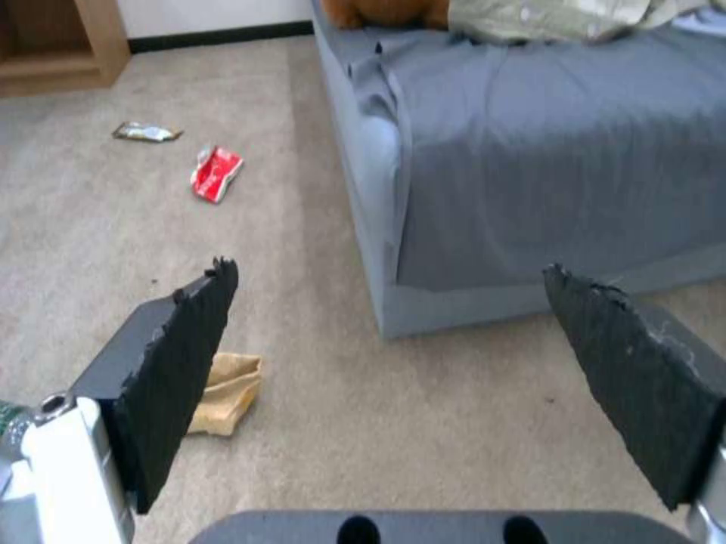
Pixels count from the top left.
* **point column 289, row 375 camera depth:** 24.2 inches
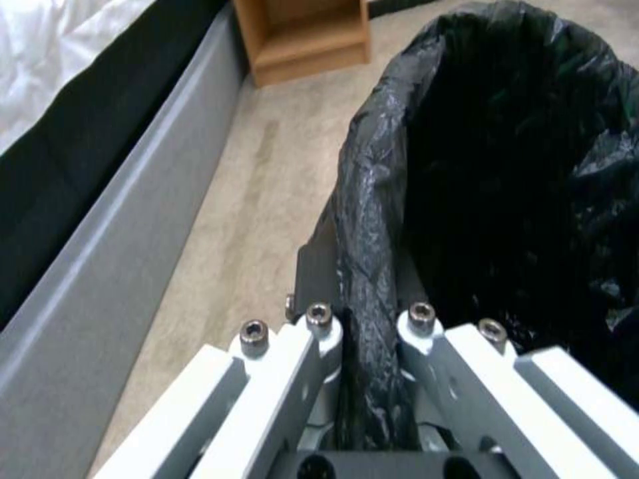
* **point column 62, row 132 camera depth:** 20.1 inches
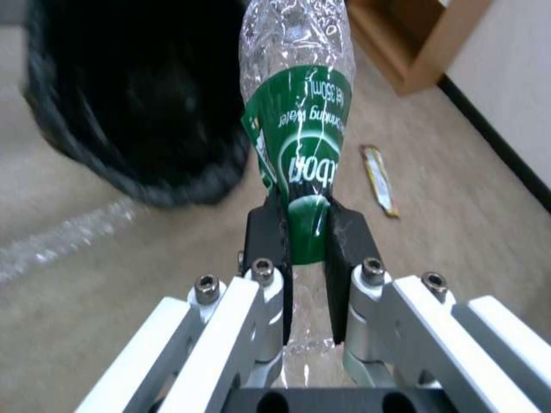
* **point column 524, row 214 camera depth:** 41.3 inches
